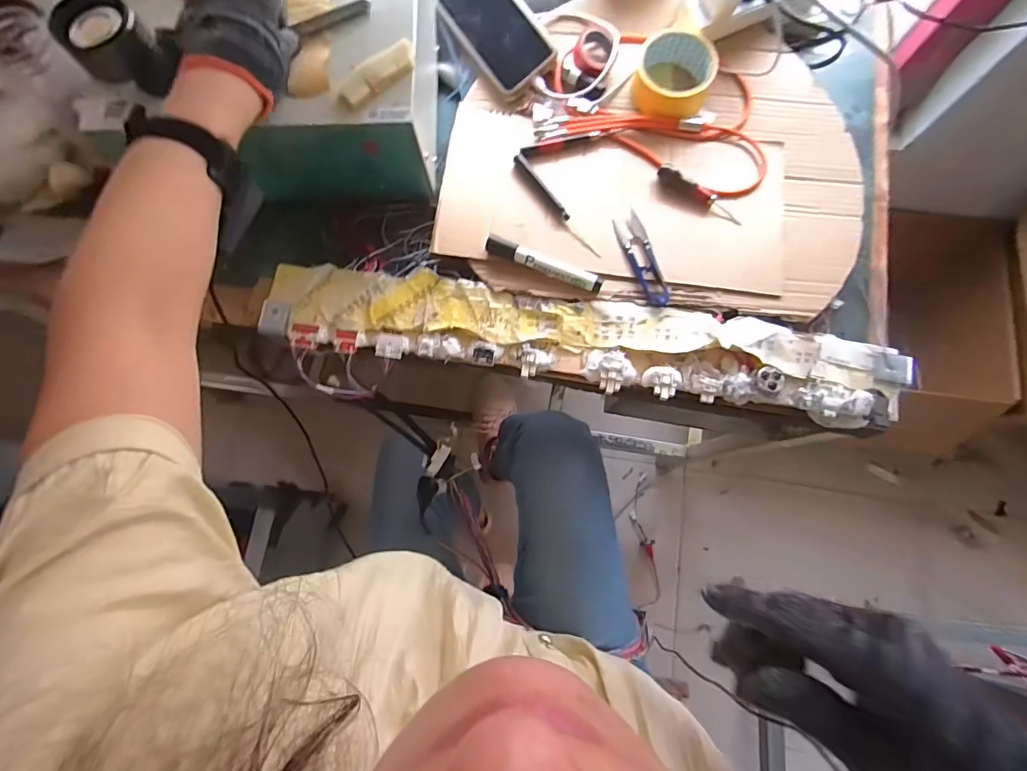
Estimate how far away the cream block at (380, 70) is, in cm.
43.9
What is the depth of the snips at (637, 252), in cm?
51.4
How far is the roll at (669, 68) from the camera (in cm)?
55.4
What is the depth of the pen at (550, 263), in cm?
50.9
